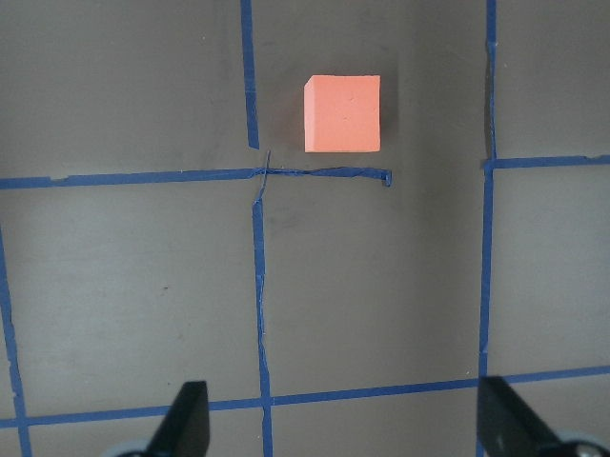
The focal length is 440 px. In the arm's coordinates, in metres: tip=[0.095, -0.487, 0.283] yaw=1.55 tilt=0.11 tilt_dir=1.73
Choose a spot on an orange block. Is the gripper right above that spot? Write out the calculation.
Orange block: at (341, 104)
Going straight down, the gripper lands at: (290, 263)
Offset right in the picture ≈ 0.043 m
Offset up in the picture ≈ 0.145 m
Picture right, in the arm's axes = (cos(yaw), sin(yaw)) = (cos(1.55), sin(1.55)) = (0.021, 1.000)
Picture up, in the arm's axes = (-sin(yaw), cos(yaw)) = (-1.000, 0.021)
Move = offset right × picture right + offset up × picture up = 0.043 × (0.021, 1.000) + 0.145 × (-1.000, 0.021) = (-0.144, 0.046) m
Target = tip + move = (0.095, -0.487) + (-0.144, 0.046) = (-0.049, -0.441) m
Distance to move = √((-0.144)² + 0.046²) = 0.151 m
Lined up (within 0.02 m)? 0.151 ≥ 0.02, so no
